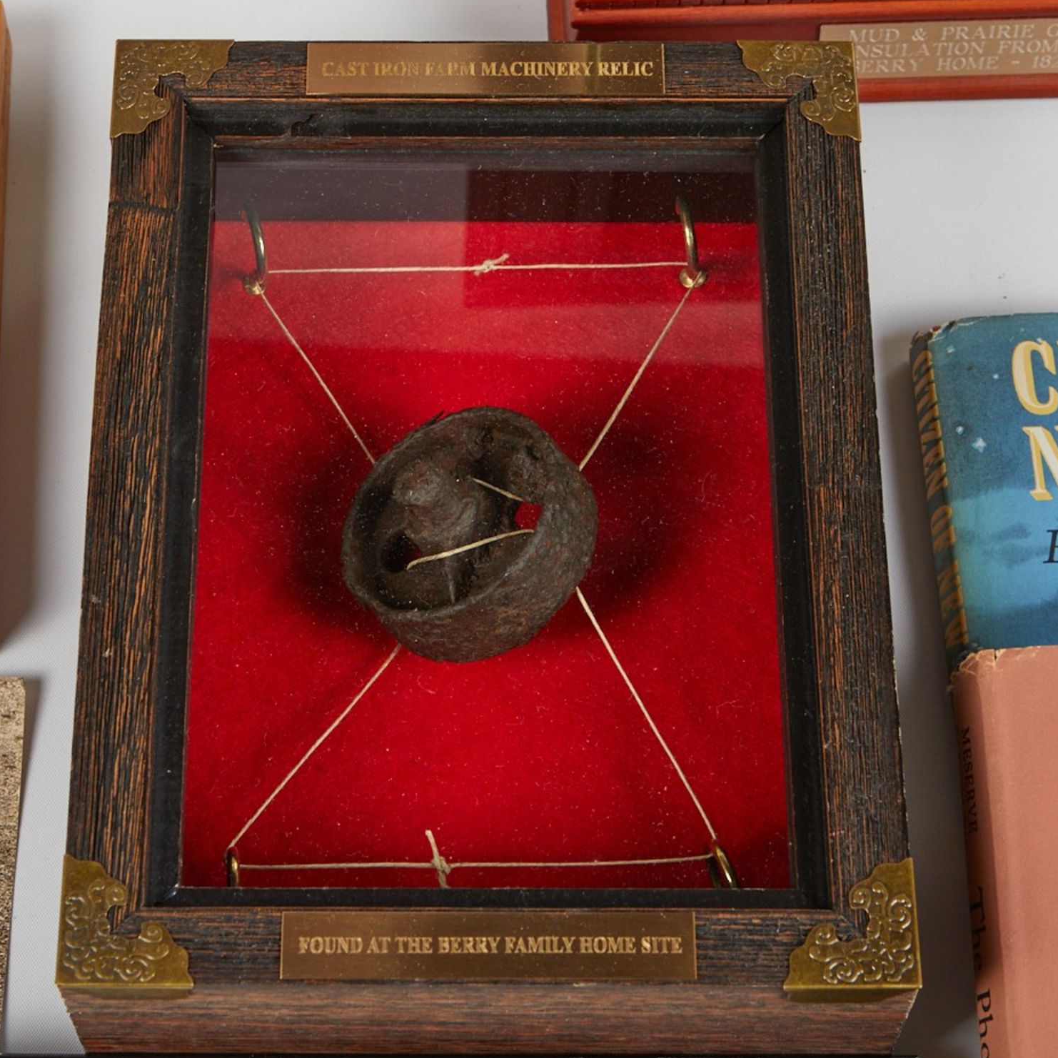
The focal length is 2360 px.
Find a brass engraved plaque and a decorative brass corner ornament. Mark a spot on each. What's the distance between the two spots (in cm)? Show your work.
Brass engraved plaque: pixel (492, 947), depth ≈ 48.1 cm
Decorative brass corner ornament: pixel (866, 953), depth ≈ 48.0 cm
Gap across the image ≈ 7.6 cm
Depth gap = 48.1 − 48.0 = 0.1 cm
Total distance = √(gap across the image² + depth gap²) = √(7.6² + 0.1²) = 7.6 cm
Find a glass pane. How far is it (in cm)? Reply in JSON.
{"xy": [655, 575], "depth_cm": 53.2}
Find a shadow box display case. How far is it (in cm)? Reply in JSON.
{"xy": [483, 562], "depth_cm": 52.9}
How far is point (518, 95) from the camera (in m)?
0.54
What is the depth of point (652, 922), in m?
0.48
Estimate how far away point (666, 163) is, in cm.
54.5
